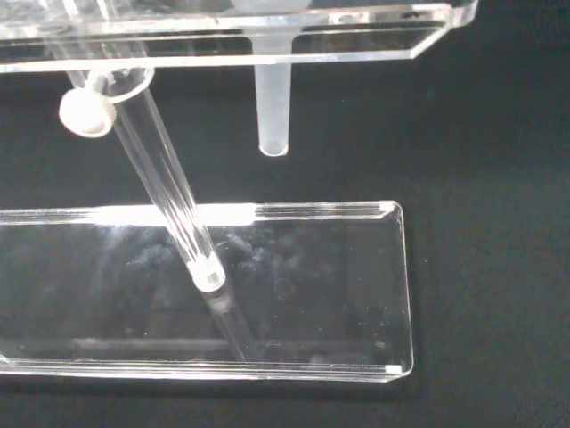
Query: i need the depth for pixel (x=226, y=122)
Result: 356 mm
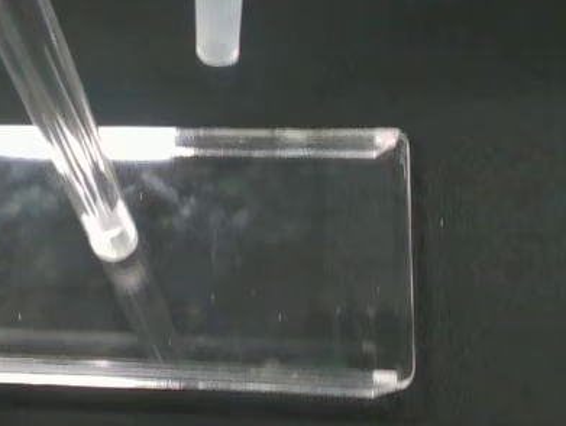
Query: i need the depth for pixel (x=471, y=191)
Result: 310 mm
